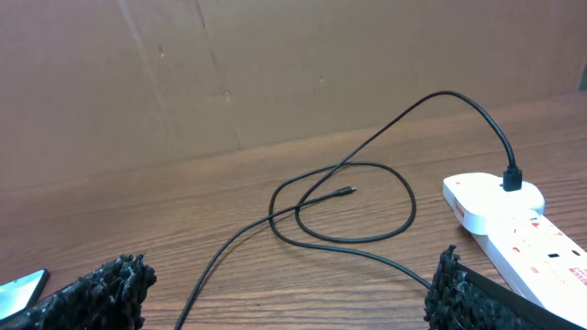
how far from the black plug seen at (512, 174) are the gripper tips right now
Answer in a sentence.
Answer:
The fingertips are 26.6 cm from the black plug seen at (512, 174).
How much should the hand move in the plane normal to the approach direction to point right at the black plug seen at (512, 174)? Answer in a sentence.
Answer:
The in-plane displacement from the gripper axis to the black plug seen at (512, 174) amounts to 20.0 cm right and 4.9 cm down.
